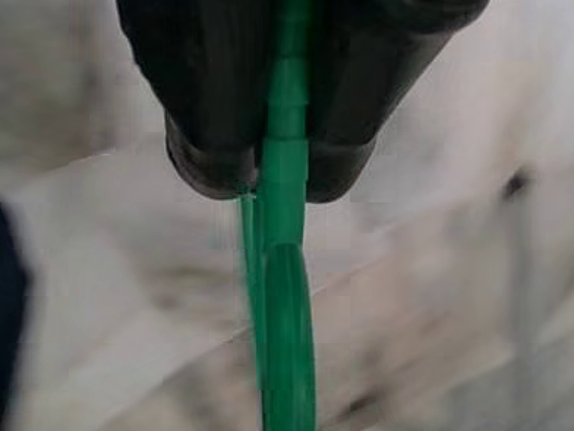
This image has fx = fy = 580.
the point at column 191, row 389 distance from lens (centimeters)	90.7
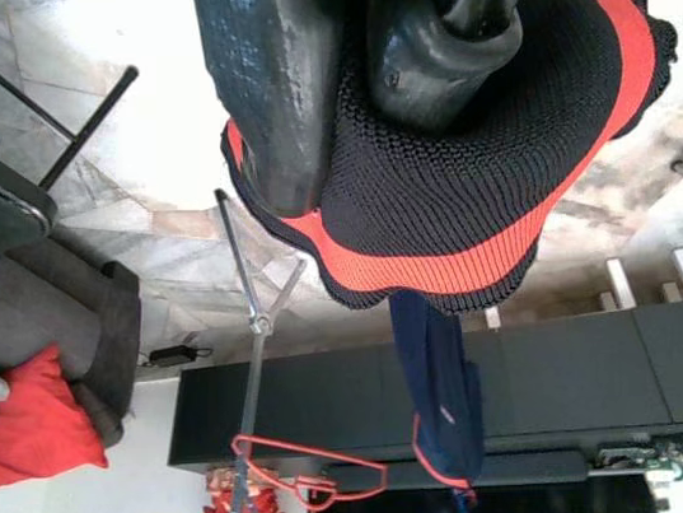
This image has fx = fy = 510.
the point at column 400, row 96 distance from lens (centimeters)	6.1
